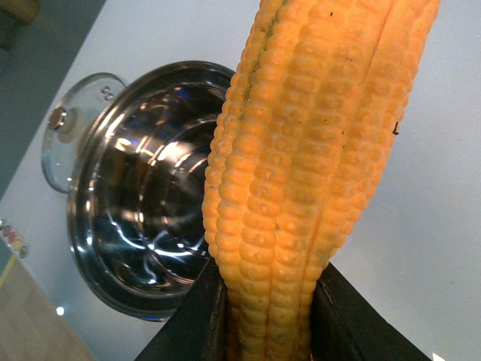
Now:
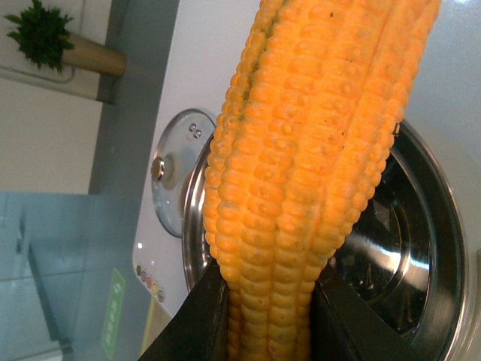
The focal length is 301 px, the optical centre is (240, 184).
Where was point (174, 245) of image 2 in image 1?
[56, 201]
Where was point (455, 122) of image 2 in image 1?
hidden
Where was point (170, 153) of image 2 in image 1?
[76, 108]
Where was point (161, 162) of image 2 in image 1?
[63, 113]
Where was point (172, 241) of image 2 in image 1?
[54, 196]
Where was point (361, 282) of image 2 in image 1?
hidden
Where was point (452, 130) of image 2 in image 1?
hidden
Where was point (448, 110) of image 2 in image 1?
hidden
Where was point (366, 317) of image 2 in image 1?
on the gripper
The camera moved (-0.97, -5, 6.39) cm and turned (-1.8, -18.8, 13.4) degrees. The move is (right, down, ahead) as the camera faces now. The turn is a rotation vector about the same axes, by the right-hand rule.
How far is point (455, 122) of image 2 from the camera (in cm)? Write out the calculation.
In image 1: hidden, so can't triangulate
Estimated depth ≈ 25.2 cm
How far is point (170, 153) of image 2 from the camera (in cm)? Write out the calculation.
In image 1: (76, 108)
Lens distortion: small
With the camera's turn undone = (76, 108) rotated by (1.8, 18.8, -13.4) degrees = (175, 132)
Parallax in y = 132 − 153 = -21 px
Pixels from centre = 132 − 184 = -52 px
Depth = (focal length × move down − pixels from centre × move ahead) ÷ parallax = (301 × (-5) − (-52) × 6.39) ÷ (-21) = (-1505 − (-332.28)) ÷ (-21) = -1172.72 ÷ (-21) = 55.8 cm
